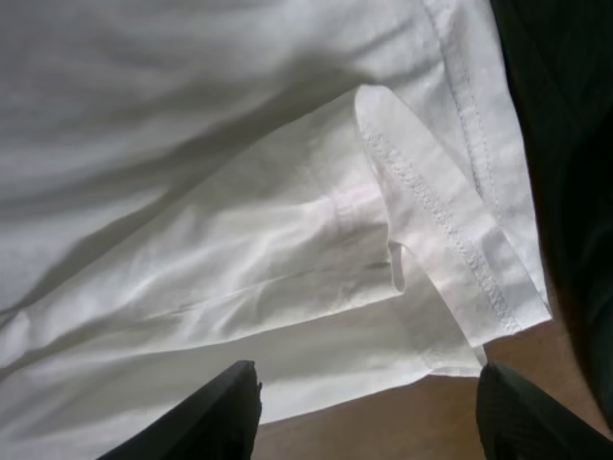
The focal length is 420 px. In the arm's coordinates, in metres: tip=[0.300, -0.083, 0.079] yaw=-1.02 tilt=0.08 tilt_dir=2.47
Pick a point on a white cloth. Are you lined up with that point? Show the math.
White cloth: pixel (174, 256)
Going straight down, the gripper lands at: (385, 216)
Gap right in the picture: about -0.101 m
Gap up in the picture: about -0.027 m
Picture right, in the arm's axes = (cos(yaw), sin(yaw)) = (cos(-1.02), sin(-1.02)) = (0.523, -0.852)
Picture up, in the arm's axes = (-sin(yaw), cos(yaw)) = (0.852, 0.523)
Move = gap right * picture right + gap up * picture up = -0.101 * (0.523, -0.852) + (-0.027) * (0.852, 0.523) = (-0.076, 0.072) m
Target = tip + move = (0.300, -0.083) + (-0.076, 0.072) = (0.224, -0.011) m
Distance to move = sqrt((-0.076)^2 + 0.072^2) = 0.105 m
Lined up (within 0.02 m)? 0.105 >= 0.02, so no
